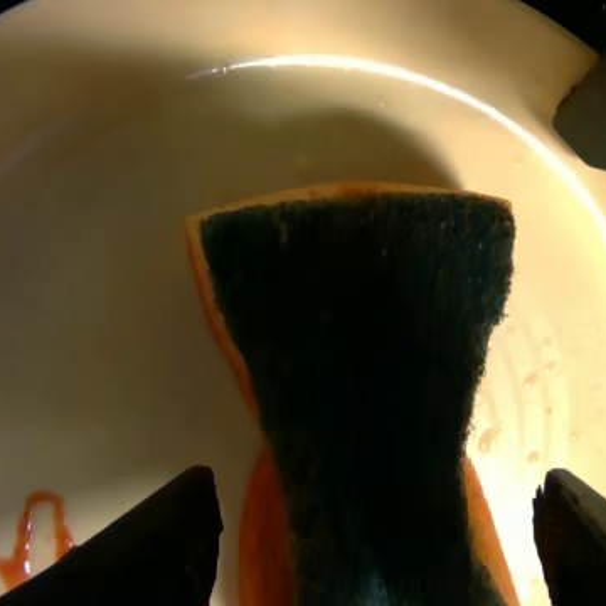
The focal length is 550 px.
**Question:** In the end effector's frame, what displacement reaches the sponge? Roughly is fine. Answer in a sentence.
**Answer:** 0 cm to the left, 4 cm up and 0 cm forward to get there.

